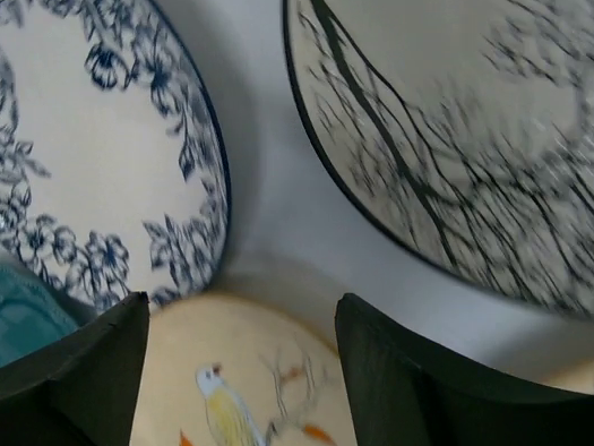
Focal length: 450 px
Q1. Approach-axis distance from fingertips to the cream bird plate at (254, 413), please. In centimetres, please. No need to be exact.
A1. 1 centimetre.

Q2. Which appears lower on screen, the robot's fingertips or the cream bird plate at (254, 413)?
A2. In the shot, the cream bird plate at (254, 413) appears lower than the robot's fingertips.

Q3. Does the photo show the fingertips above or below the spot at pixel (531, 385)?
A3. The fingertips appear above the spot at pixel (531, 385) in the photo.

